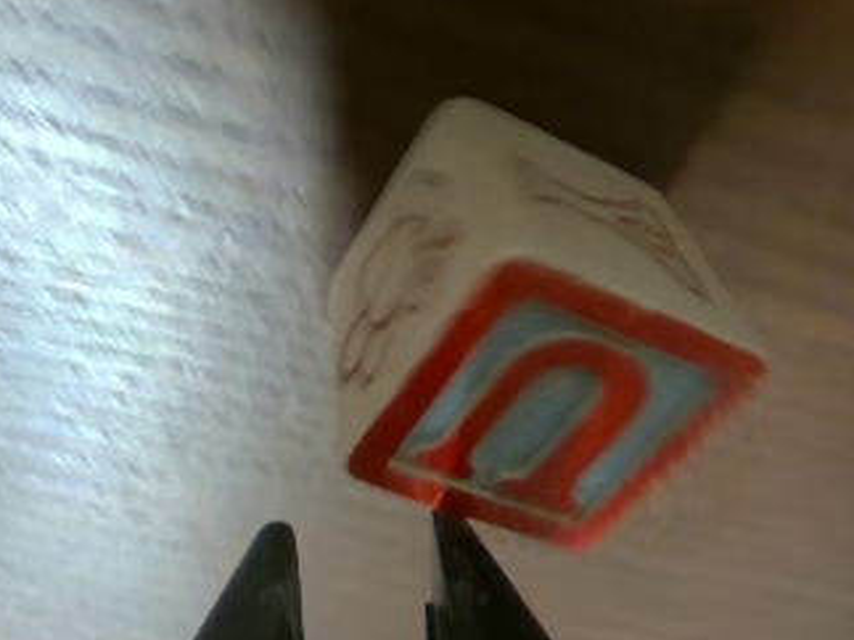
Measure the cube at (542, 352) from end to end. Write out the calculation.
True span ≈ 4.1 cm
Opposite edges: (350, 250), (699, 435)
Span in pixels = √((699 − 350)² + (435 − 250)²) = 395 px
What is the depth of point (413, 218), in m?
0.087
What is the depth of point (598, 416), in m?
0.078
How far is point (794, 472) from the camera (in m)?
0.131
